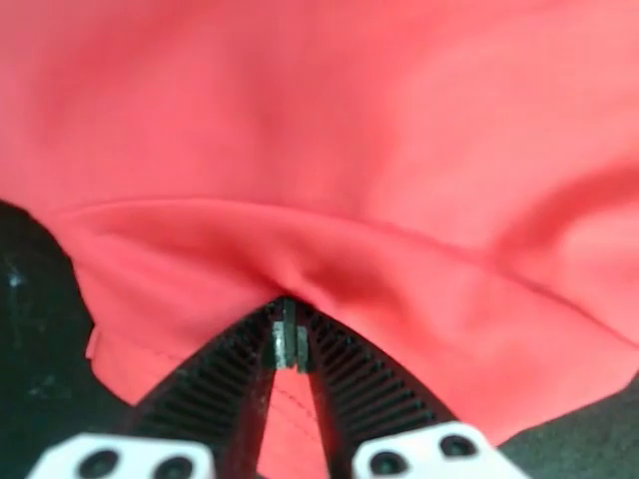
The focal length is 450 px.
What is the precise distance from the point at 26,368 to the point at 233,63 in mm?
104

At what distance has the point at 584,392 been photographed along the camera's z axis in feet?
0.422

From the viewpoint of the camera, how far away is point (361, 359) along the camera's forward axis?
0.101 metres

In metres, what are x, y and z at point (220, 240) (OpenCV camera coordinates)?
(-0.029, 0.000, 0.116)

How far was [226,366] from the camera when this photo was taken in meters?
0.097

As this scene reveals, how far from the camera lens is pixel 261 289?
0.403 feet

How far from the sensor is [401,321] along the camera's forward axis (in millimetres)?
123

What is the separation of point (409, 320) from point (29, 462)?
4.95 inches

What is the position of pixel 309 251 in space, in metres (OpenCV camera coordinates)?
(-0.006, 0.003, 0.117)

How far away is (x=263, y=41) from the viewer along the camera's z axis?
0.343 ft

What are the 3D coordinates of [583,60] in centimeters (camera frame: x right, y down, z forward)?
(6.1, -4.3, 10.8)

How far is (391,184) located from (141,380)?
0.087 meters

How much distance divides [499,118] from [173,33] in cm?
8.0

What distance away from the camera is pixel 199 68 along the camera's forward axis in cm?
10.6

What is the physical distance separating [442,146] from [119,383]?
10.9 cm

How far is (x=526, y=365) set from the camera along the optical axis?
12.6 cm

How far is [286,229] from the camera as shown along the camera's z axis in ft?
0.376

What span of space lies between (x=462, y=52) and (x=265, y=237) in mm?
65
